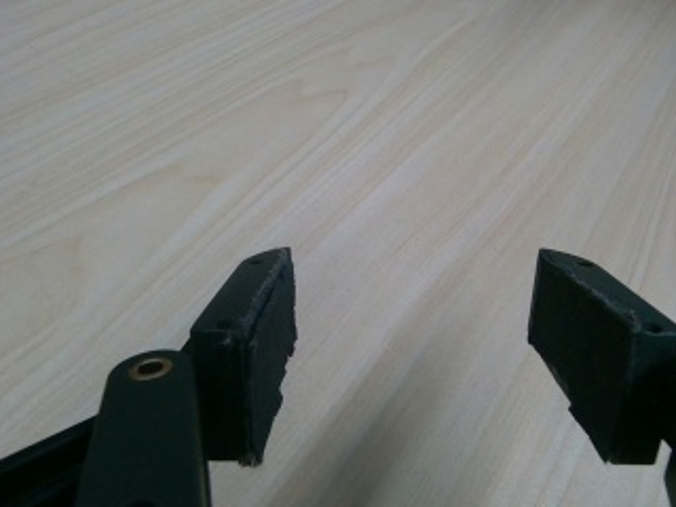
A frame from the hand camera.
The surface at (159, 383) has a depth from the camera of 0.066 metres.
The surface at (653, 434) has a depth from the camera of 0.068 metres.
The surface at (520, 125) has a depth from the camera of 0.220 metres.
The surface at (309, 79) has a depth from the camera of 0.228 metres.
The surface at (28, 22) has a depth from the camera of 0.238 metres.
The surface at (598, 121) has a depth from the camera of 0.226 metres.
